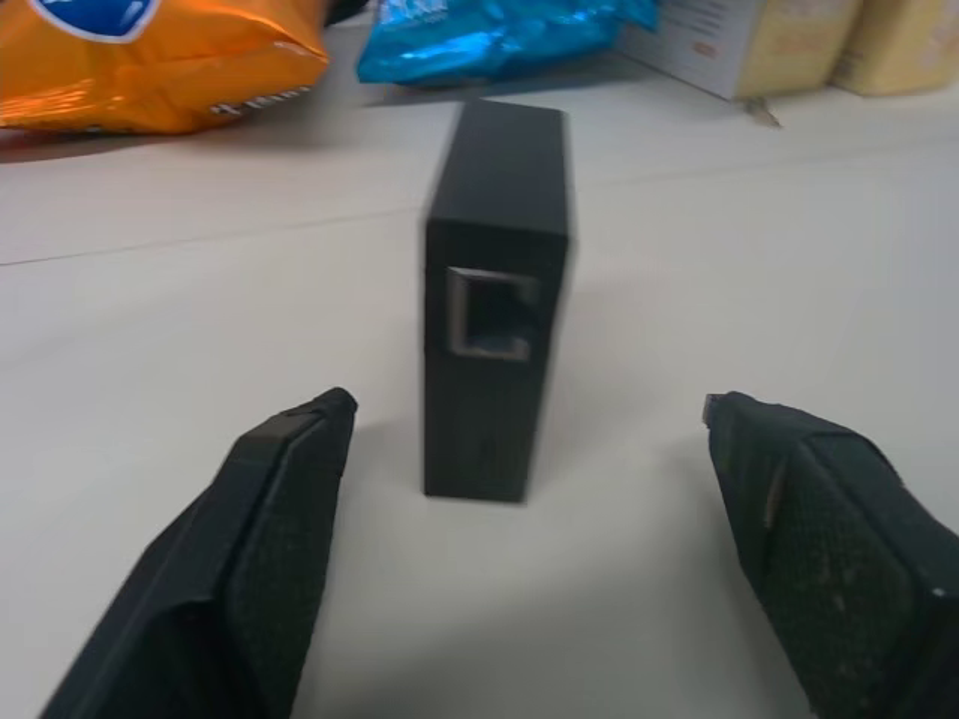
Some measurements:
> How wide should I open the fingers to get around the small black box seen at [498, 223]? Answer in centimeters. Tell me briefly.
Looks like 1.8 cm.
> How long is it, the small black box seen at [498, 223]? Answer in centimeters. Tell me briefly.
around 7.0 cm
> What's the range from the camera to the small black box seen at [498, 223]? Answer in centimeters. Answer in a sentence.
That's 7.3 cm.
